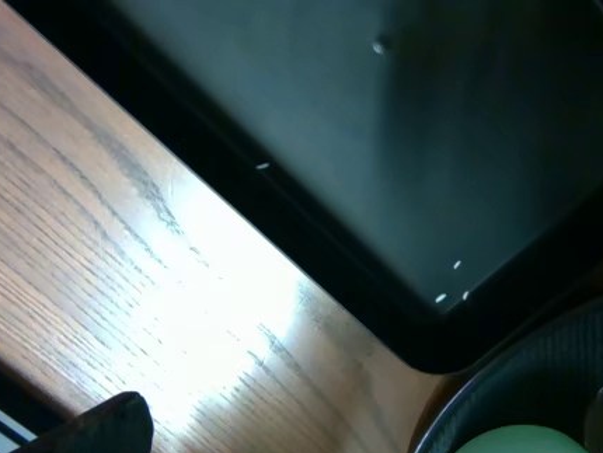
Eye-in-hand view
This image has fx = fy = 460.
The approach depth from the fingertips to the black tray @ (432, 135) is about 160 millimeters.
Before approaching the black tray @ (432, 135), the arm must first move 32 millimeters right and 25 millimeters up.
